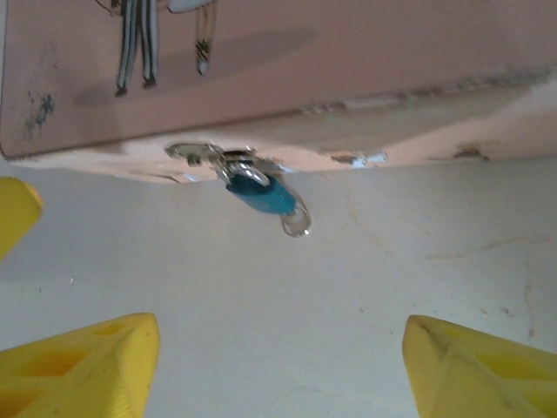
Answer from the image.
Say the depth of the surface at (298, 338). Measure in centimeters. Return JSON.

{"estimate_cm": 17}

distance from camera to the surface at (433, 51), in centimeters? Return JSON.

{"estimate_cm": 7}

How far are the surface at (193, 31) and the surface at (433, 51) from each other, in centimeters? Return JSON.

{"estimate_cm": 7}

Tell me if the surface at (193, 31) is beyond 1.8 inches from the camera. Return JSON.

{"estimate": true}

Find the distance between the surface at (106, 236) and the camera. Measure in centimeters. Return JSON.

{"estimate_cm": 26}

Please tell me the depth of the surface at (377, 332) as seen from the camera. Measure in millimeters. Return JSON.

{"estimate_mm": 156}

